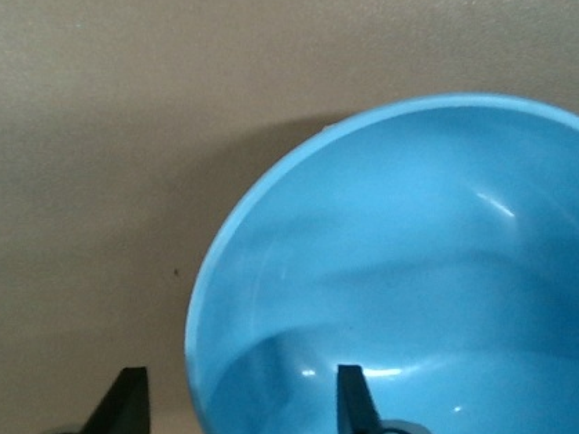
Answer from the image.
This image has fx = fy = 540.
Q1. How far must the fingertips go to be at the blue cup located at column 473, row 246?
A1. Measured from the fingertips, the blue cup located at column 473, row 246 is 3.5 inches away.

